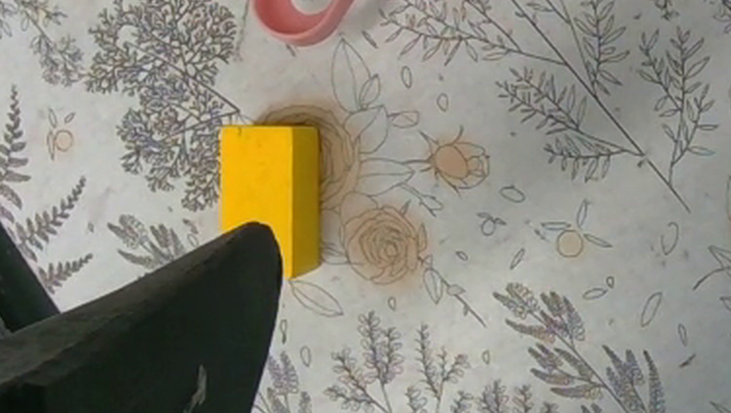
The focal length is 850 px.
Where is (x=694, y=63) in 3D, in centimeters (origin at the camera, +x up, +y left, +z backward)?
(4.7, -10.9, -26.5)

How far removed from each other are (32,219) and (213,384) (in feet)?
0.767

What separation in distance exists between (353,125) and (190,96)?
0.061 m

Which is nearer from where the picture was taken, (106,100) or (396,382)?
(396,382)

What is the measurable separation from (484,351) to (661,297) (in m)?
0.064

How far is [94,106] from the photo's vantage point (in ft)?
1.074

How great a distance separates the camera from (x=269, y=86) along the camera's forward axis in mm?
308

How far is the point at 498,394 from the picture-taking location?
0.293 meters

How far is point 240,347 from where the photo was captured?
0.455ft

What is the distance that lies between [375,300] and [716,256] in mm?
118

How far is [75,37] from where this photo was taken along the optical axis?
32.7cm

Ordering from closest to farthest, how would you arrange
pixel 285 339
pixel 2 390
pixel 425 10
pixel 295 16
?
pixel 2 390, pixel 295 16, pixel 425 10, pixel 285 339

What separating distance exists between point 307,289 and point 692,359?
0.446 ft

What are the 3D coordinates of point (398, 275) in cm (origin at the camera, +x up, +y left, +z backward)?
(-2.4, -1.3, -30.0)

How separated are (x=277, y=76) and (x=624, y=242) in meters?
0.135

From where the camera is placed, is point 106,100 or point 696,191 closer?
point 696,191

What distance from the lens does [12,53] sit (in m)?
0.335

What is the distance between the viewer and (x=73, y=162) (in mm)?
331

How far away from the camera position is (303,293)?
310mm

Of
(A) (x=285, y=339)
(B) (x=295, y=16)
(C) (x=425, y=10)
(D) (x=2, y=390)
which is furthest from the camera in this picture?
(A) (x=285, y=339)

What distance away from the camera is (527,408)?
0.954 feet

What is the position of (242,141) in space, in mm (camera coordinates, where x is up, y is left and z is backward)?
(22, 38, -285)

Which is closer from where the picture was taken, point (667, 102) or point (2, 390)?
point (2, 390)
